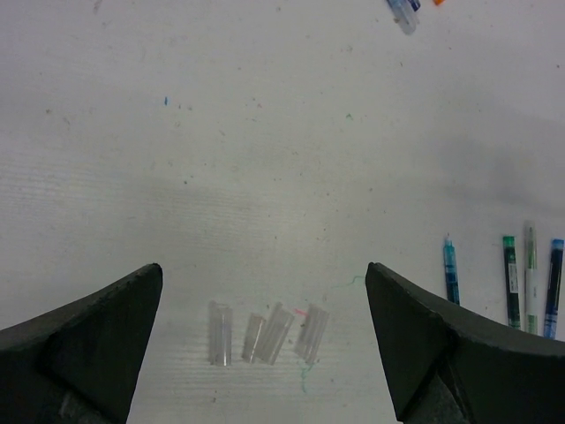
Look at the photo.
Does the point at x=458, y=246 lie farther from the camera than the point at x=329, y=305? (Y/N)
Y
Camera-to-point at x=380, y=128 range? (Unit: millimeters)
326 millimeters
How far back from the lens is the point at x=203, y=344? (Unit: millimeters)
248 millimeters
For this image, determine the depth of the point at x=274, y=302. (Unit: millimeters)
270 millimeters
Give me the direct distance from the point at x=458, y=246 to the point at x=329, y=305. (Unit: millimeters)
153 millimeters
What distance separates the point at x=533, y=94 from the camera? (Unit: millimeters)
410 millimeters
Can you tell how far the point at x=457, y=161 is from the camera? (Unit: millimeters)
354 millimeters
